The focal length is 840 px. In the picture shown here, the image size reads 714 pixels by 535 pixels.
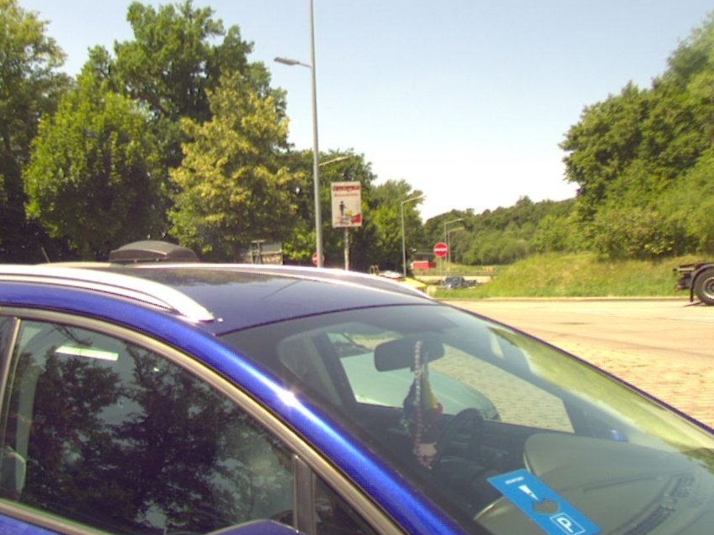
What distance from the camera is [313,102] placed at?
89.7 ft

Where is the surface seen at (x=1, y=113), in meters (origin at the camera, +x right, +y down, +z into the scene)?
(-18.38, -7.82, 40.70)

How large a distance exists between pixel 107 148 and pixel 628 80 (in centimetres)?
3169

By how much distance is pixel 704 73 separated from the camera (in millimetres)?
52251

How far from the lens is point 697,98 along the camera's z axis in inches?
2041

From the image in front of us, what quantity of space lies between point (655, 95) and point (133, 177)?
33.4m

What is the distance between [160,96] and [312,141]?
44389 mm

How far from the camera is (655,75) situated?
177 feet

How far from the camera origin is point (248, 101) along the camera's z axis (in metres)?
25.0

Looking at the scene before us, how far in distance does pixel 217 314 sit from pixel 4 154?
177 feet

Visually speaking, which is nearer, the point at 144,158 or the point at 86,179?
the point at 86,179

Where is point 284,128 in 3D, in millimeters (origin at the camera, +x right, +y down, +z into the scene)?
(-2156, -3904, 24254)

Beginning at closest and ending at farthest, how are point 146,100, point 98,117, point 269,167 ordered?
point 269,167 → point 98,117 → point 146,100

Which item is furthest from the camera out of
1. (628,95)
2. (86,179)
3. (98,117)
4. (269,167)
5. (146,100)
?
(146,100)

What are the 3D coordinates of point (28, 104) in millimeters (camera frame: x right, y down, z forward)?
(-19746, -9650, 47768)

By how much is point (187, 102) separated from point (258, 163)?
47923 mm

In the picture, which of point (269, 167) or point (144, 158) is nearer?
point (269, 167)

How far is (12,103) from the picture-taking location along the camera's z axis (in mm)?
46177

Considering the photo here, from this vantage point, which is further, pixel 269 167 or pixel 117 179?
pixel 117 179

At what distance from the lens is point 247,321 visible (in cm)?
248

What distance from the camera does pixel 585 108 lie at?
5572 centimetres

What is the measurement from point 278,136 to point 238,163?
177 centimetres

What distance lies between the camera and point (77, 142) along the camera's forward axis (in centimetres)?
3386
